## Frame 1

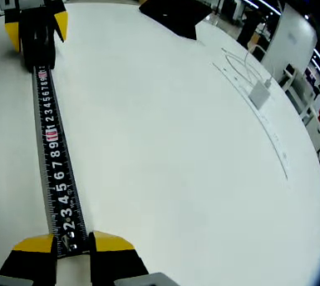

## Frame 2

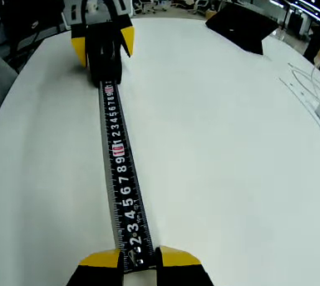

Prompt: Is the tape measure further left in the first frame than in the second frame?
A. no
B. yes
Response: B. yes

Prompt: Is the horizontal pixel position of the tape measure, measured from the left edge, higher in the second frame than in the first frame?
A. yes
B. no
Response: A. yes

